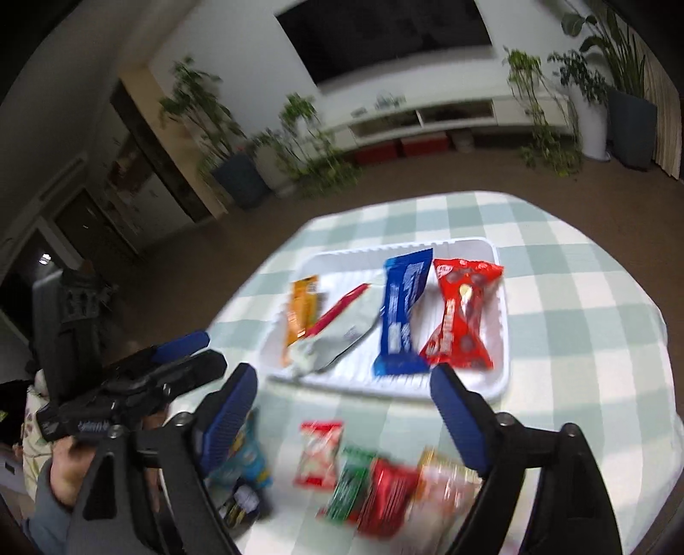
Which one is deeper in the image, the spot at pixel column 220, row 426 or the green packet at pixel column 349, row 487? the green packet at pixel column 349, row 487
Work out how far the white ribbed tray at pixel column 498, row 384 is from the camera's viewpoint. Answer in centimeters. about 17.4 cm
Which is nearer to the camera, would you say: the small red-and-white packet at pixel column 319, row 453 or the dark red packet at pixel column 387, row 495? the dark red packet
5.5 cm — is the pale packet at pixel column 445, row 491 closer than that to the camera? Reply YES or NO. NO
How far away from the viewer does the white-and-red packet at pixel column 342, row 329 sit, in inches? about 10.8 in
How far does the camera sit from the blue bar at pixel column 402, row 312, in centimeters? about 24.5 cm
